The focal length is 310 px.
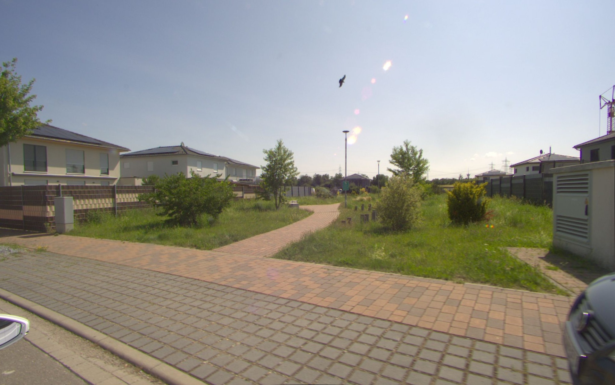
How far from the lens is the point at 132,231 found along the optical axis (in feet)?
37.9

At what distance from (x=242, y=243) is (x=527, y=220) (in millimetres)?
8781

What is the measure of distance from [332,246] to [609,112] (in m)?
91.1

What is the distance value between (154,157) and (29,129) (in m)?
34.4

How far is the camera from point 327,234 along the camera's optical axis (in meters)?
9.59

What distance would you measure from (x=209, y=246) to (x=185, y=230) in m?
2.68

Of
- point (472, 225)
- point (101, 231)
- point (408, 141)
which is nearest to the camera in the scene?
point (472, 225)

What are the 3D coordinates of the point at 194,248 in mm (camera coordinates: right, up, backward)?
(-2930, -1245, -8126)

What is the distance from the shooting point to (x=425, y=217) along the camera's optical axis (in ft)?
42.8

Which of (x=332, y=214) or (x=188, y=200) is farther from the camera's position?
(x=332, y=214)

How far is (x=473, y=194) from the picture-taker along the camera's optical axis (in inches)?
427

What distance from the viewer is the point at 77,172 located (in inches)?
1141

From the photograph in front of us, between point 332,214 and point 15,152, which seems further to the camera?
point 15,152

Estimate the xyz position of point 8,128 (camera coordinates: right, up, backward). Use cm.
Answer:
(-842, 189, -885)

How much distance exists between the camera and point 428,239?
767 centimetres

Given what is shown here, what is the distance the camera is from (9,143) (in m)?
9.36

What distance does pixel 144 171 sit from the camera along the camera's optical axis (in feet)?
138

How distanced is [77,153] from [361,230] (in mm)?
30127

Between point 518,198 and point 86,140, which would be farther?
point 86,140

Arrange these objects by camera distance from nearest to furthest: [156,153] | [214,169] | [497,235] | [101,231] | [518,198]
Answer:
[497,235] → [101,231] → [518,198] → [156,153] → [214,169]

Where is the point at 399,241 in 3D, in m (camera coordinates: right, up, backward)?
(2.28, -1.03, -7.79)

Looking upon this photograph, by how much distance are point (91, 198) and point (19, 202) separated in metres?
2.85

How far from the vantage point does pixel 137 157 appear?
138ft
